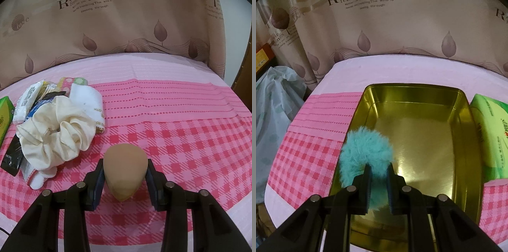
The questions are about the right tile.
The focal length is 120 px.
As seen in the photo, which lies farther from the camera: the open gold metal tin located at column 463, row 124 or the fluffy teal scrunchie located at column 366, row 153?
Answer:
I'd go with the open gold metal tin.
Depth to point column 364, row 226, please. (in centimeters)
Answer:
Depth: 11.9 centimeters.
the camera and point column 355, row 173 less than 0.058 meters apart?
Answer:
nope
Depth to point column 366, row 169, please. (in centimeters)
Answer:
Roughly 10.0 centimeters.
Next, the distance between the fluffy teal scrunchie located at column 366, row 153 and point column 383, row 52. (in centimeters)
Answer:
Straight line: 38.5 centimeters.
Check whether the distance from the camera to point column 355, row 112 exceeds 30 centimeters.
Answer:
nope
